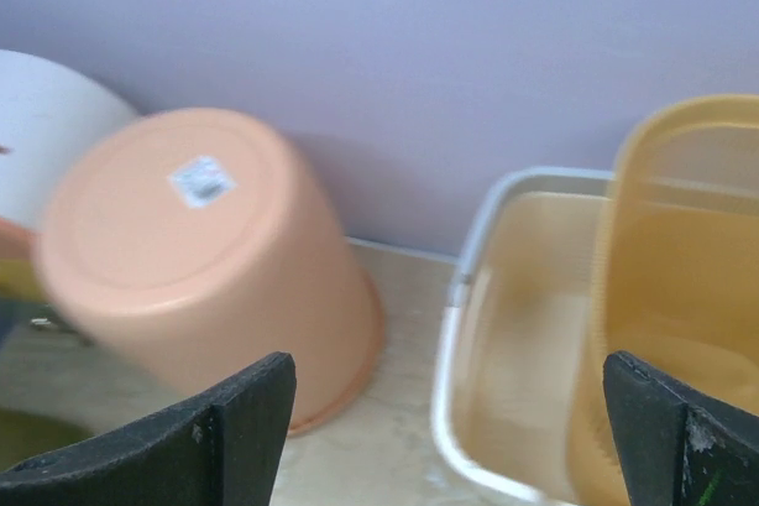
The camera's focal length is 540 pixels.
Is the breadth of the peach bucket smaller than 10 cm? Return a boolean.
false
How long does the peach bucket measure from end to end in centimetres? Round it.
31
What's the depth of the peach bucket in this frame in centimetres? Round it.
36
